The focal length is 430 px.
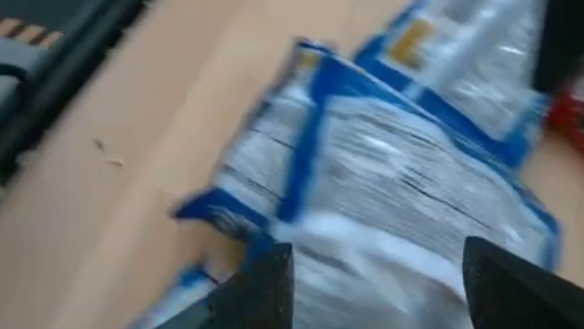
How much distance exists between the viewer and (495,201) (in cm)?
16.3

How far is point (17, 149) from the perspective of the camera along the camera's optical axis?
213 millimetres

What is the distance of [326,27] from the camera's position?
29.1 centimetres

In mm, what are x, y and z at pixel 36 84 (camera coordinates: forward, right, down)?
(229, -126, -39)

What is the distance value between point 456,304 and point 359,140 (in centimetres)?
6.6

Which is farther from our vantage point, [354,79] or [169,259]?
[169,259]

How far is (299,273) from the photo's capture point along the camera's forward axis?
0.443 feet

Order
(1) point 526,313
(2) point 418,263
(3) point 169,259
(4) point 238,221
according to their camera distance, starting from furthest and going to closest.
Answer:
(3) point 169,259, (4) point 238,221, (2) point 418,263, (1) point 526,313

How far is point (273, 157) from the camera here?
0.161m

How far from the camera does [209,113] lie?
24.2 centimetres

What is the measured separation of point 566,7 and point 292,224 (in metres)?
0.112

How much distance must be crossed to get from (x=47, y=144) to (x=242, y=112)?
9.6cm

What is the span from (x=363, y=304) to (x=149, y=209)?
0.118 meters

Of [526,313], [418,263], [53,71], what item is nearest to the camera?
[526,313]

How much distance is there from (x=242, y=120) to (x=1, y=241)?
0.122m

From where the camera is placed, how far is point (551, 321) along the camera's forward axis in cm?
6.3

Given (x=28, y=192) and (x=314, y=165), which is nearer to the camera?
(x=314, y=165)

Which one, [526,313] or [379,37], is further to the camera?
[379,37]

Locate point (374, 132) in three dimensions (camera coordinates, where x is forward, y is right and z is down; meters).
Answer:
(0.155, 0.030, -0.012)

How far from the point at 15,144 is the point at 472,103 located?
0.778ft

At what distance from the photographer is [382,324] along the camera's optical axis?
13.4 cm

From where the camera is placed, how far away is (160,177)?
217mm

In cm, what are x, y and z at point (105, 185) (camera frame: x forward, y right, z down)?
(21.1, -8.7, 1.0)
